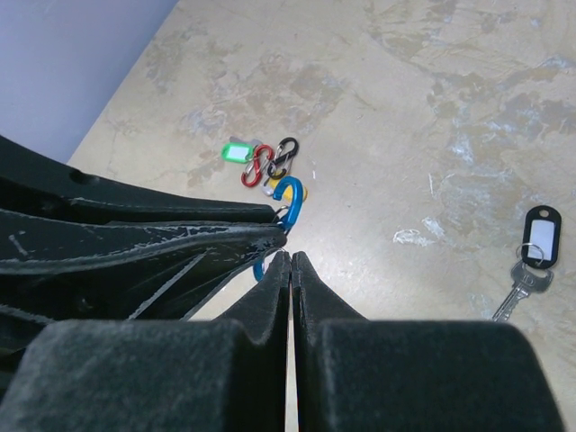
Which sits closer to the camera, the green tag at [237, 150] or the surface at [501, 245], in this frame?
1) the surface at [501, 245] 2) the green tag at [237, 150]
1) the surface at [501, 245]

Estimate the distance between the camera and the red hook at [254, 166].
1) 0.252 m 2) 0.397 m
2) 0.397 m

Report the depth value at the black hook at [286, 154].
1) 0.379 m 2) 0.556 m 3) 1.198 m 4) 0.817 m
1) 0.379 m

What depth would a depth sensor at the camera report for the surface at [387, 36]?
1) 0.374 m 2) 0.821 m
1) 0.374 m

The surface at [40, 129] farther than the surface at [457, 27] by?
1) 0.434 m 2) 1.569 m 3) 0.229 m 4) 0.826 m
3) 0.229 m

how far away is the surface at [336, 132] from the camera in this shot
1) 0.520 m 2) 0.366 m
2) 0.366 m

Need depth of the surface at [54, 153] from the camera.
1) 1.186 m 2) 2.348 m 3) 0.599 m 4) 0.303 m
3) 0.599 m

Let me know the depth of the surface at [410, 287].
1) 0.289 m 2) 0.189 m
1) 0.289 m

